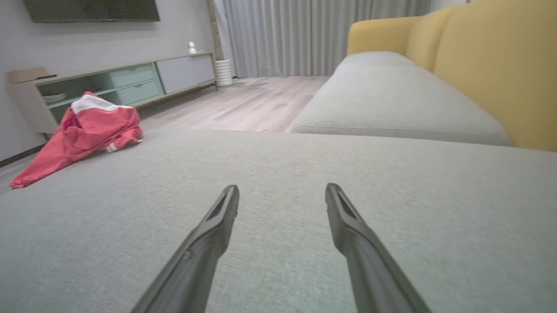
Query: How far from the camera would you say the surface at (87, 37) is, in meters?
Result: roughly 1.81 m
Query: At what distance from the camera does the surface at (255, 83) appear, in meters?
Result: roughly 3.36 m
Query: is the surface at (502, 262) more distant from the lens than the surface at (161, 120)
Reply YES or NO.
Result: NO
Query: Give me the range from the camera to the surface at (446, 125). Report lengths in meters.
Result: roughly 0.50 m
Query: Distance from camera to the surface at (187, 119): does it exceed 3.6 m? Reply YES or NO.
Result: NO
Query: Measure how far the surface at (255, 83) and the surface at (87, 37) are from each other. Report lengths in meters.
Result: roughly 2.06 m
Query: Give me the depth of the surface at (55, 165). Report lengths in meters.
Result: roughly 0.42 m
